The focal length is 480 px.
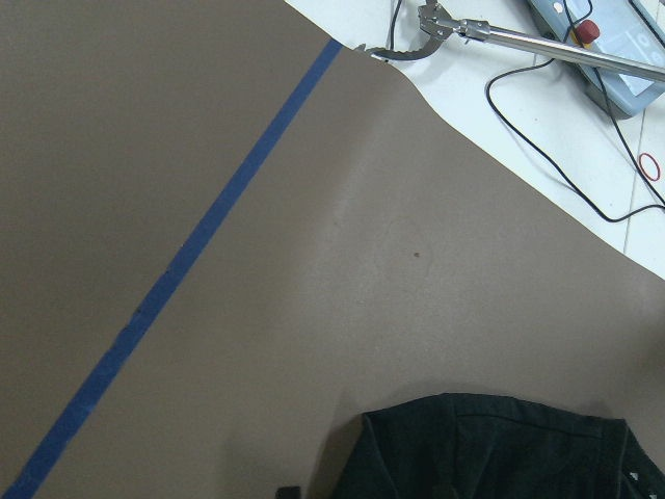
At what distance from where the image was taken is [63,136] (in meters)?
0.252

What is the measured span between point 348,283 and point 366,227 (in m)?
0.041

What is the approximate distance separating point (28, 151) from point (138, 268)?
0.081 meters

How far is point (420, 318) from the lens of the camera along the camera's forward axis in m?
0.304

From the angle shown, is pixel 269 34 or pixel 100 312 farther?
pixel 269 34

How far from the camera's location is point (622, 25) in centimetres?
69.0

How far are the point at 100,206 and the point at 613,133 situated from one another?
64.8 centimetres

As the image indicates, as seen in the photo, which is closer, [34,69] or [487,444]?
[34,69]

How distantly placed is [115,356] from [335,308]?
0.388ft

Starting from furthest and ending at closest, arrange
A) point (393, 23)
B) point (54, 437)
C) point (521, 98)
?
point (521, 98), point (393, 23), point (54, 437)

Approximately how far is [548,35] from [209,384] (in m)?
0.636

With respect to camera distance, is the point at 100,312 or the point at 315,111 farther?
the point at 315,111

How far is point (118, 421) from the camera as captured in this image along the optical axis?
220 millimetres

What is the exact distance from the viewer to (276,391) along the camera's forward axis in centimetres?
25.4

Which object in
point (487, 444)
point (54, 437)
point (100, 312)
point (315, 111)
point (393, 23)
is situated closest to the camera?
point (54, 437)

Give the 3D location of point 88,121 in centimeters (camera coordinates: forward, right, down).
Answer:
(26.0, -13.1, -7.1)

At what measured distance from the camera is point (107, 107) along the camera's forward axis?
266mm

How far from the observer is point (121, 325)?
23.4cm

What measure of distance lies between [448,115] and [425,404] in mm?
347

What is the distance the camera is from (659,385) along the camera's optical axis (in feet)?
1.220

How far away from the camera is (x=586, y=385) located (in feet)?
1.123

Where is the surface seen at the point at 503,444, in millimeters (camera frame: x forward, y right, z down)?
(296, 104, 118)

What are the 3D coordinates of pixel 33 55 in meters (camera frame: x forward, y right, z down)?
(0.259, -0.161, -0.106)
